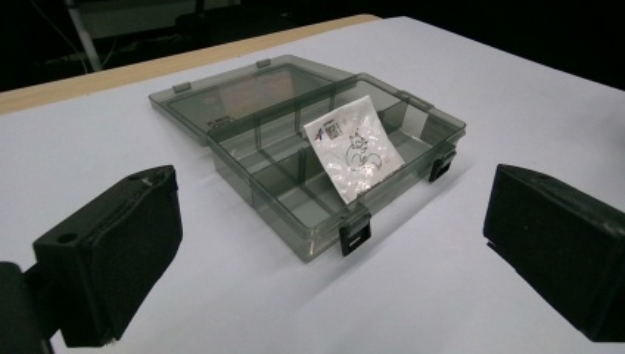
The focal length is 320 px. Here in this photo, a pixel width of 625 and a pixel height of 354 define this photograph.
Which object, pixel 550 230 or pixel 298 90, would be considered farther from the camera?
pixel 298 90

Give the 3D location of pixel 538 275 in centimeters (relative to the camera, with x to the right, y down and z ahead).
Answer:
(5.4, 2.3, 7.6)

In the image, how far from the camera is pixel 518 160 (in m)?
0.329

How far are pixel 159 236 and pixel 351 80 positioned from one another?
0.311 meters

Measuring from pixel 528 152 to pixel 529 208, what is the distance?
0.319 m

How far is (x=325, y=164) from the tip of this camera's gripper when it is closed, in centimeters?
14.4

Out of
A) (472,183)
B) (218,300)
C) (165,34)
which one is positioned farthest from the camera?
(165,34)

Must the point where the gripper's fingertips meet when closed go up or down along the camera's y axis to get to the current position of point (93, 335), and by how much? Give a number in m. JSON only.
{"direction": "down", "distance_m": 0.027}

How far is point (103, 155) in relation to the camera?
11.25 inches

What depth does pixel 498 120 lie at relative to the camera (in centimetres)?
38.4

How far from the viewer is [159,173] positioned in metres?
0.081

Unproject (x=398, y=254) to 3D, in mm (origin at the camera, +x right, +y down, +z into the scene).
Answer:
(63, 57, 234)

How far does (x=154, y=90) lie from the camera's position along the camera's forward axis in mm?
373

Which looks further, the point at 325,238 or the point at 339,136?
the point at 339,136

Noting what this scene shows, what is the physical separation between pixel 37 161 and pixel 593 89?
69.1 cm

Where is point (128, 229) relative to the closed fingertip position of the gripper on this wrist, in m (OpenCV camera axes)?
(-0.048, 0.009, -0.046)

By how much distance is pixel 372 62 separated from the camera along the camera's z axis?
47.2 cm

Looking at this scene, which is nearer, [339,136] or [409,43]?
[339,136]

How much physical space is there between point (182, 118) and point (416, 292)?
0.265 meters

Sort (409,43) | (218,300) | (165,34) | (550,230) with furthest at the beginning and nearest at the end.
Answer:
(165,34)
(409,43)
(218,300)
(550,230)

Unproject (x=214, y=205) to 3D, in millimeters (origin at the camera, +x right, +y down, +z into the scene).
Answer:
(-78, 23, 255)

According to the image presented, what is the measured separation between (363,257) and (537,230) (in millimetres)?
161

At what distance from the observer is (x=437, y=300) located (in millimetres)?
210

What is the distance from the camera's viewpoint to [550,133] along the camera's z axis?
37.1cm

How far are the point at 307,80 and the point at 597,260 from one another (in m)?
0.379

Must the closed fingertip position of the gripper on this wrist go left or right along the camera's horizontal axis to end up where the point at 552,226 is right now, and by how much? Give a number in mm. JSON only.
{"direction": "right", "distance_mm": 45}

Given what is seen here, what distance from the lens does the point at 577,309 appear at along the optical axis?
6.7cm
